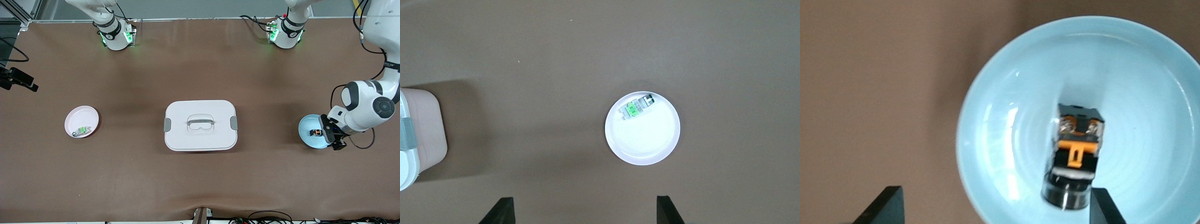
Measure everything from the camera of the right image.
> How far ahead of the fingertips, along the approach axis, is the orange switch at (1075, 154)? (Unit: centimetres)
4 centimetres
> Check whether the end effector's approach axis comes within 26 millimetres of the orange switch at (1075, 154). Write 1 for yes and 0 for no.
0
